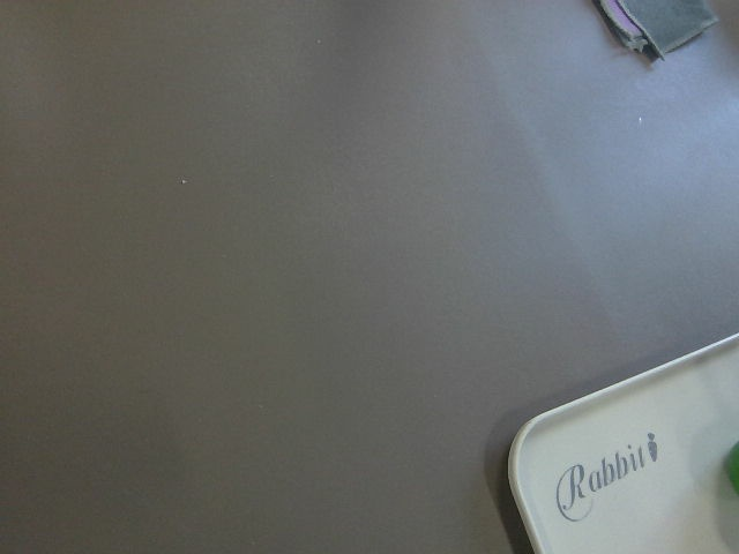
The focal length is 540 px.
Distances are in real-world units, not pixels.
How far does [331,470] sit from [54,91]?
252 millimetres

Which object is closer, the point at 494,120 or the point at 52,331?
the point at 52,331

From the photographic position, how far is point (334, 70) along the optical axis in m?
0.36

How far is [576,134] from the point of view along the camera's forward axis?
41.6 centimetres

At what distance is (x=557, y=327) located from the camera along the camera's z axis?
0.35 metres

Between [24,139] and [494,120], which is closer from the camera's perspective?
[24,139]

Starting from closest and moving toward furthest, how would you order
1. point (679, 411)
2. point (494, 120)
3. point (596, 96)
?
point (679, 411), point (494, 120), point (596, 96)

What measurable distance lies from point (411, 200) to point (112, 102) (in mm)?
183

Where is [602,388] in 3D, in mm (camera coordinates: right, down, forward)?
(148, 69, 343)

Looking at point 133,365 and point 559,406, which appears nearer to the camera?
point 133,365

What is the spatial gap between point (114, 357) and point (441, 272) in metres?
0.19

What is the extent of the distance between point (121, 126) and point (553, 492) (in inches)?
12.55

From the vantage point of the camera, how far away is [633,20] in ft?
1.56

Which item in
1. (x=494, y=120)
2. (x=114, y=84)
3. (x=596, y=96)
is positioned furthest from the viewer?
(x=596, y=96)

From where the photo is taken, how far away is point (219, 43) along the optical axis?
1.107 feet

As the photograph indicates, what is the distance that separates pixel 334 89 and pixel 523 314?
192 mm

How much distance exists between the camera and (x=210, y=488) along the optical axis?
0.25 m

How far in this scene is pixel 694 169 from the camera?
44.9 centimetres

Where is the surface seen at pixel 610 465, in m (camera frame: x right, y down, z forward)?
(0.145, 0.112, 0.324)

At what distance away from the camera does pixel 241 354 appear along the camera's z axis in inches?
10.90

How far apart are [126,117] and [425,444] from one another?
246 mm

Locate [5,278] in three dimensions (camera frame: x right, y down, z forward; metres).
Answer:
(-0.173, -0.001, 0.253)

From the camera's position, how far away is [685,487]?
1.107 ft
